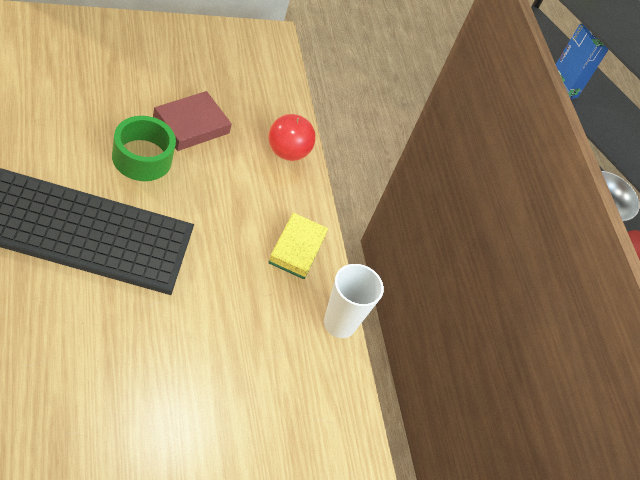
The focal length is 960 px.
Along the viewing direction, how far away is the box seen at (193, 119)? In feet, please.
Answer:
5.2
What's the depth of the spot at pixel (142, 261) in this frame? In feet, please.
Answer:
4.6
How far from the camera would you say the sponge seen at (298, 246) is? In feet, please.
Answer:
4.8
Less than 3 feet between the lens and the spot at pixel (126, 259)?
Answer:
No
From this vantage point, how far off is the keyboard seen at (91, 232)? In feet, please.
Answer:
4.6
